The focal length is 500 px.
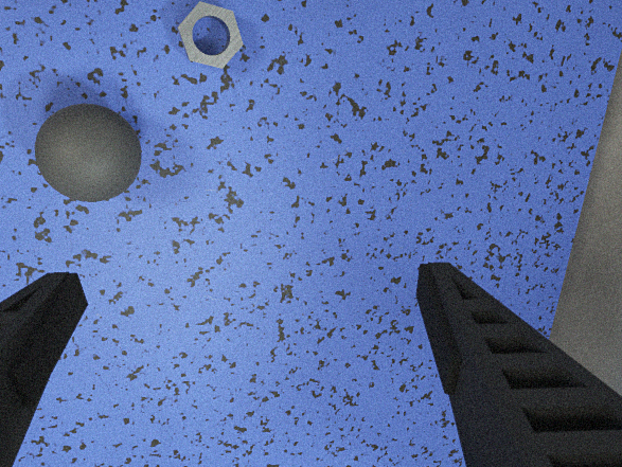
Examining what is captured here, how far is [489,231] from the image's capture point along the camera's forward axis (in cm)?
32.1

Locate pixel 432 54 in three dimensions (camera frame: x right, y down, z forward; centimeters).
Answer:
(6.7, -9.8, 27.2)

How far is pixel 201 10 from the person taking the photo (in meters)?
0.222

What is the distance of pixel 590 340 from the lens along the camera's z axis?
0.412 metres

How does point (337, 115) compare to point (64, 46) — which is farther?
point (337, 115)

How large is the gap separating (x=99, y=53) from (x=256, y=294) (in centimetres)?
14.8

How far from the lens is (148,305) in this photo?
0.900 feet

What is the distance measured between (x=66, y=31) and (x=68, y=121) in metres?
0.050

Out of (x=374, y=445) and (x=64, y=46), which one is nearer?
(x=64, y=46)

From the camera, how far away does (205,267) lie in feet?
0.905

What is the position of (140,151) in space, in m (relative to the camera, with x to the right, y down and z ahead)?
(-0.076, -0.036, 0.223)

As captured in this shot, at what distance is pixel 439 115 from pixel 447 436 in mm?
236

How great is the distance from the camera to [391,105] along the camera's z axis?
0.275m

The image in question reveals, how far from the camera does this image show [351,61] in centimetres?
26.1

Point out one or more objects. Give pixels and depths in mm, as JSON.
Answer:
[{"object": "nut", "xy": [228, 27], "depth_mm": 227}, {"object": "ball", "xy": [88, 153], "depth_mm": 201}]

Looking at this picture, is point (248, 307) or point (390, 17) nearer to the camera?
point (390, 17)

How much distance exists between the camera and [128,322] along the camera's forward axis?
0.274 m

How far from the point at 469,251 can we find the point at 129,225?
206mm
